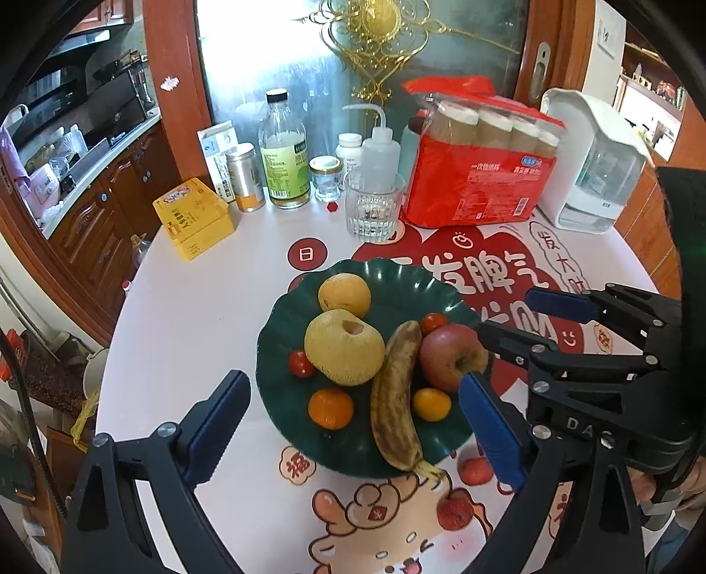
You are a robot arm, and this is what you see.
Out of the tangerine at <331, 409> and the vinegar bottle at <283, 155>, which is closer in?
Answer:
The tangerine.
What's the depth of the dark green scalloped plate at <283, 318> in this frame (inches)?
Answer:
Roughly 11.2 inches.
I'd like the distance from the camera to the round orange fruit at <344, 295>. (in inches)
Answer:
Roughly 10.6 inches.
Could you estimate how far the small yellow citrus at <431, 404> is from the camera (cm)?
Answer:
Roughly 22.5 centimeters.
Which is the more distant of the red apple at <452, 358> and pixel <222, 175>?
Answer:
Pixel <222, 175>.
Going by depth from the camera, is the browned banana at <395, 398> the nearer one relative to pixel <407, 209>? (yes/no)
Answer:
Yes.
